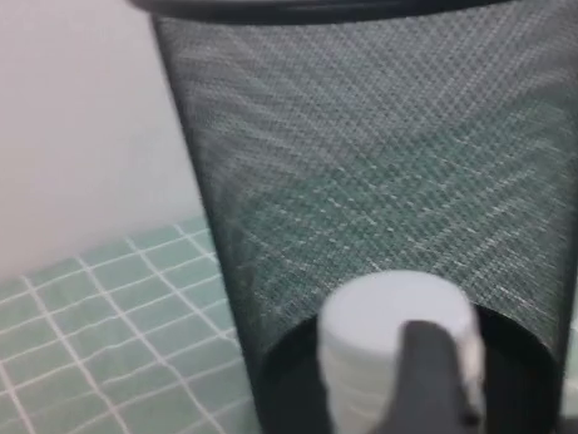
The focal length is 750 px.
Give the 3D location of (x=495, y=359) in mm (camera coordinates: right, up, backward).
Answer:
(105, -73, -384)

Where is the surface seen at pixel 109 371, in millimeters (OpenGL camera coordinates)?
(-124, -107, -529)

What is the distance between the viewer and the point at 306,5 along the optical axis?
260mm

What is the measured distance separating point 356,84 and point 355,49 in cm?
1.6

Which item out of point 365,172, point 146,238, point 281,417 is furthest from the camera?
point 146,238

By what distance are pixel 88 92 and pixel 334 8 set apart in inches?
17.46

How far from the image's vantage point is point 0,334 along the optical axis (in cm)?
59.2

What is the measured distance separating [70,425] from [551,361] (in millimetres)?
294

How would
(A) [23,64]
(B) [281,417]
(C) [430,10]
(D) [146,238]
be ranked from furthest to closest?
(D) [146,238], (A) [23,64], (B) [281,417], (C) [430,10]

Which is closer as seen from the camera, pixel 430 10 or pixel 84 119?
pixel 430 10

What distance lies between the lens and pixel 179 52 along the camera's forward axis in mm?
319

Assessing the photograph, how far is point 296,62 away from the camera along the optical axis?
0.285 m

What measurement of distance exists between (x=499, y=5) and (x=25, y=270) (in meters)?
0.532

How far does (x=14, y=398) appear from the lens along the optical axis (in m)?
0.518

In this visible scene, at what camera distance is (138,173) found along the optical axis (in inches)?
27.88

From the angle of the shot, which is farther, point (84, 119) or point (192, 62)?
point (84, 119)

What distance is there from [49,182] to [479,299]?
0.440 meters

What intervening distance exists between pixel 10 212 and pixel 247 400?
303 millimetres

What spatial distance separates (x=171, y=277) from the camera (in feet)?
2.083

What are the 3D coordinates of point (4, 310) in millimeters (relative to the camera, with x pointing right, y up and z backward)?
(-230, -76, -625)

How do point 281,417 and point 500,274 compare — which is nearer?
point 500,274

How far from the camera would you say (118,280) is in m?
0.642

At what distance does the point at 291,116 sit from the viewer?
0.306 meters
